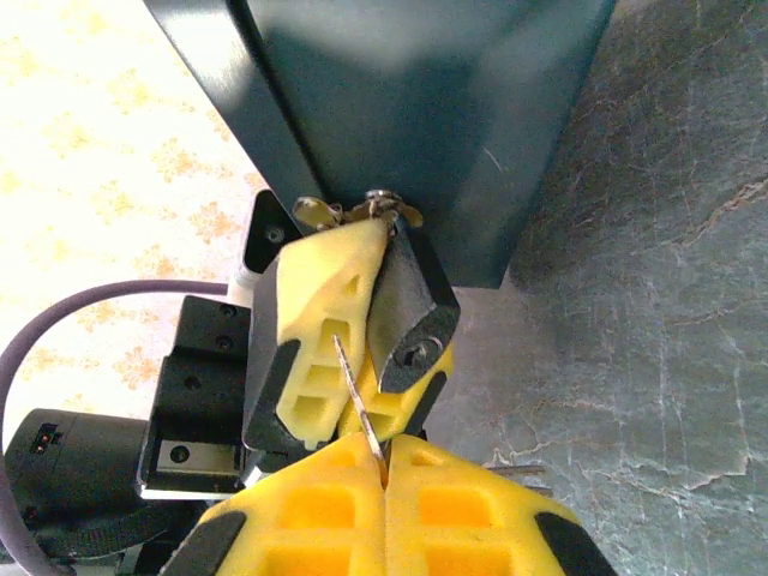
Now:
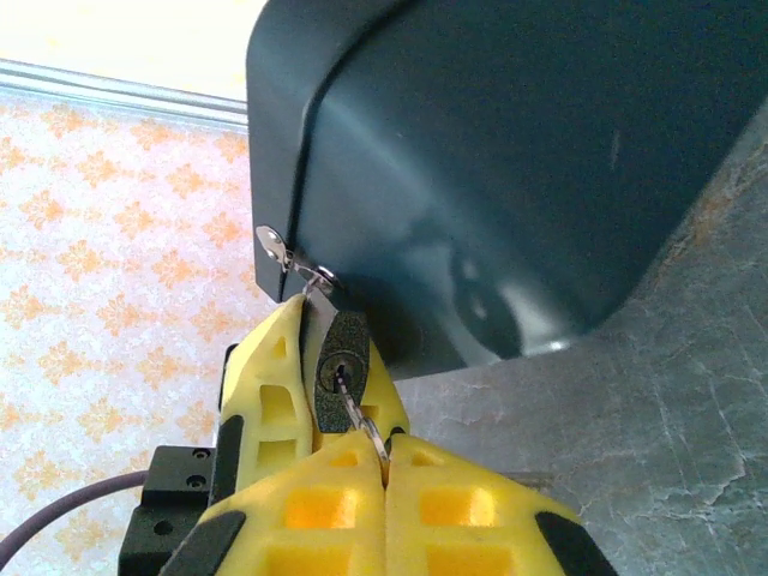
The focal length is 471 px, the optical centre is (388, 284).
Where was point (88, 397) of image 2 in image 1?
[32, 223]
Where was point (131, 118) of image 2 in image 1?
out of view
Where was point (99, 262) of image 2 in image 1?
[39, 67]
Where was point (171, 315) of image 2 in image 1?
[127, 146]
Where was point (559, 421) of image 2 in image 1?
[535, 352]
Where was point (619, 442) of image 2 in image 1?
[600, 394]
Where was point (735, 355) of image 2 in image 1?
out of view
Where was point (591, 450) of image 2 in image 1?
[563, 392]
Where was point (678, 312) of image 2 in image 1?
[722, 271]
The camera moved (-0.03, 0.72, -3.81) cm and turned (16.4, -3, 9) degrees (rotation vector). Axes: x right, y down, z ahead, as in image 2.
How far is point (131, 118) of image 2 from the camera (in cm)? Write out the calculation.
Match in image 1: out of view, so can't triangulate
Estimated depth ≈ 72.4 cm
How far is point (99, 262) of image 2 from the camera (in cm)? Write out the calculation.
Match in image 1: (39, 67)
Lens distortion: small
Without the rotation = (39, 67) rotated by (-16.4, 3, -9) degrees = (81, 267)
Disparity in x = 81 - 99 = -18 px
Pixels from centre = 81 - 388 = -307 px
Depth = (focal length * move right - pixels from centre * move ahead) / disparity = (471 * (-0.03) - (-307) * (-3.81)) / (-18) = (-14.13 - 1169.67) / (-18) = -1183.8 / (-18) = 65.8 cm
